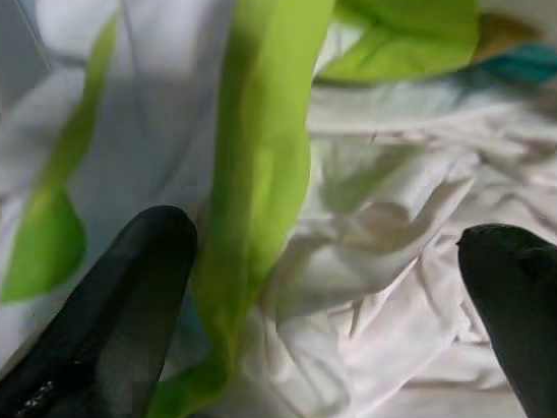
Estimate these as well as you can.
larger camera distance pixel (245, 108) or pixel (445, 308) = Pixel (445, 308).
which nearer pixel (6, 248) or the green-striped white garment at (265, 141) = The green-striped white garment at (265, 141).
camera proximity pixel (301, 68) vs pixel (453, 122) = Pixel (301, 68).
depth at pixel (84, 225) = 0.120 m.
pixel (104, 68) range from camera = 0.127 m.
